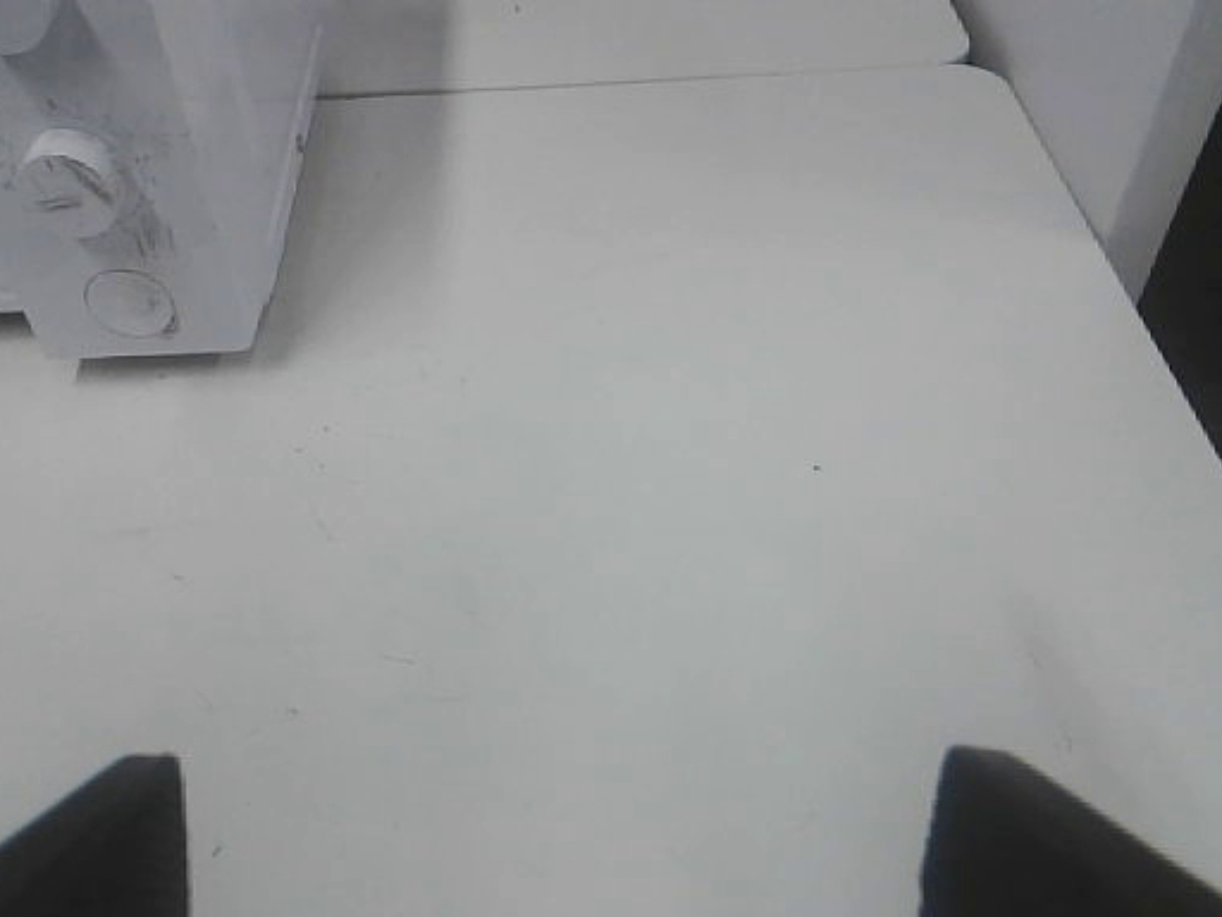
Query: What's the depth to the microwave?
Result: 43.9 centimeters
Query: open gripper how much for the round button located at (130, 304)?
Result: 3.6 centimeters
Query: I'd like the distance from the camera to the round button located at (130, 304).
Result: 50.6 centimeters
